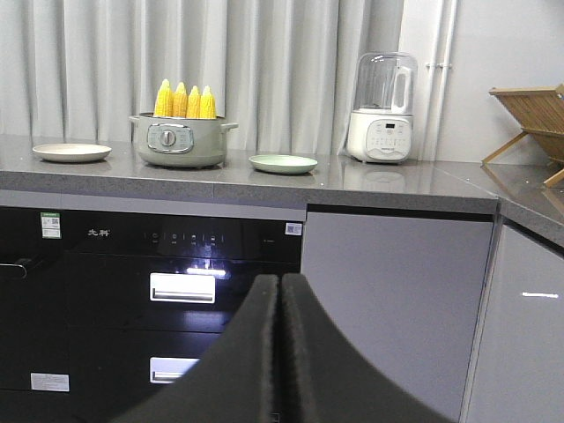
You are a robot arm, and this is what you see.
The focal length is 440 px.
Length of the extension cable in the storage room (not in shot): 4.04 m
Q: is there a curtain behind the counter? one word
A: yes
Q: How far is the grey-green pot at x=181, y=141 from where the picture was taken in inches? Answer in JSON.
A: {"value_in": 44.1}
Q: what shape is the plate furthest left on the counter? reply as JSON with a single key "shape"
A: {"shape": "round"}
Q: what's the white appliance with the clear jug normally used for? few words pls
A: blending food or drinks
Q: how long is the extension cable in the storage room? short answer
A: 4.04 m
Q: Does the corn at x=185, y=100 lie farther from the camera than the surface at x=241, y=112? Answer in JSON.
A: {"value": false}
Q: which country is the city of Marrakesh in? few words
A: Morocco
